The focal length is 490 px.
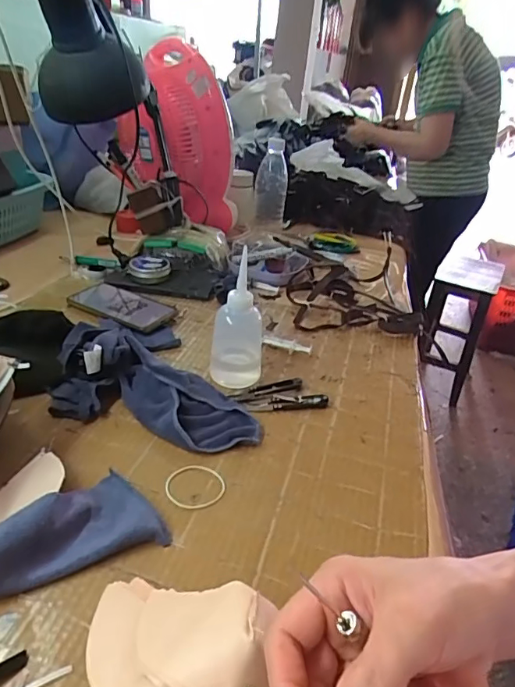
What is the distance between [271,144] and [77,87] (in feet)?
1.290

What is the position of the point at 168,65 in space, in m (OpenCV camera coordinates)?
(-0.190, -0.594, 1.057)

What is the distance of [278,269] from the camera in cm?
89.2

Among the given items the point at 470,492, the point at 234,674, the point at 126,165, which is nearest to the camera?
the point at 234,674

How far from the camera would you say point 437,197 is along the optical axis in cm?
162.6

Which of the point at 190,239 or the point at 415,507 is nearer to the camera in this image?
the point at 415,507

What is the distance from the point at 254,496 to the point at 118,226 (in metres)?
0.775

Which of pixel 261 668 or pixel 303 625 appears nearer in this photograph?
pixel 303 625

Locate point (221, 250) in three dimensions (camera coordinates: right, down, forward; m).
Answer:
(-0.066, -0.173, 0.925)

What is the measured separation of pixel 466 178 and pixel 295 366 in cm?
126.6

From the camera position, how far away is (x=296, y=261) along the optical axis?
901 millimetres

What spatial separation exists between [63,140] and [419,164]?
115.2 cm

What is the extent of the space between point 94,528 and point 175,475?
95mm

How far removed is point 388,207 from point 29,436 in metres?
1.108

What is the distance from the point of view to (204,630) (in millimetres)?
309

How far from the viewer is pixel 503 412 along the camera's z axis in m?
2.085

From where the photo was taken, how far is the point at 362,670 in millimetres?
197

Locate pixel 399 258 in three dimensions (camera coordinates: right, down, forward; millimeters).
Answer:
(328, -195, 1139)

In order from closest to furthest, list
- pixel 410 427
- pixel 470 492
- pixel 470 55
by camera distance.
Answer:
1. pixel 410 427
2. pixel 470 55
3. pixel 470 492

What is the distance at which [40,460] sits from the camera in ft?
1.504

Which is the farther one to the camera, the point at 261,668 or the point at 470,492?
the point at 470,492

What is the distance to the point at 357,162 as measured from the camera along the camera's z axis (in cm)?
187.5

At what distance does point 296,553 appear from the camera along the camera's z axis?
1.387ft
